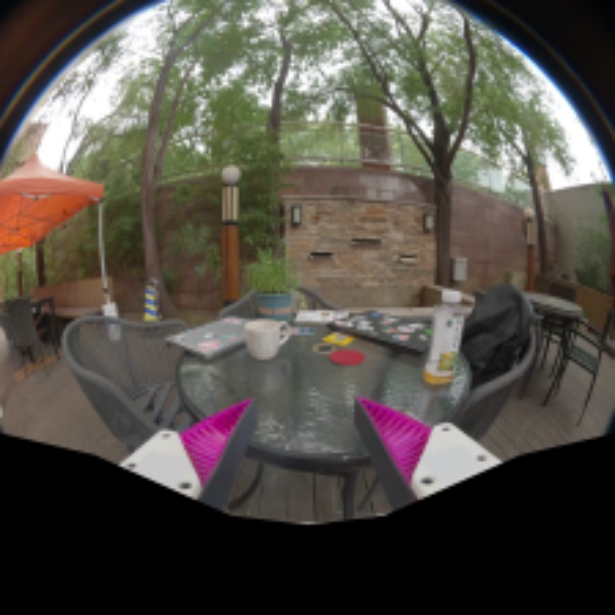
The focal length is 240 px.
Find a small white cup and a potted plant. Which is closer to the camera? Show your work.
Small white cup: at (264, 339), depth ≈ 56.8 cm
Potted plant: at (273, 281), depth ≈ 85.2 cm
Comparison: 56.8 < 85.2
Closer: small white cup
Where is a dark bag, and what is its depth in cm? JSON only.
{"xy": [498, 328], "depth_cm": 61.6}
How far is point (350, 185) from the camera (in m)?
3.411
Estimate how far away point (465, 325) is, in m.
0.760
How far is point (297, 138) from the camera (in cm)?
316.6
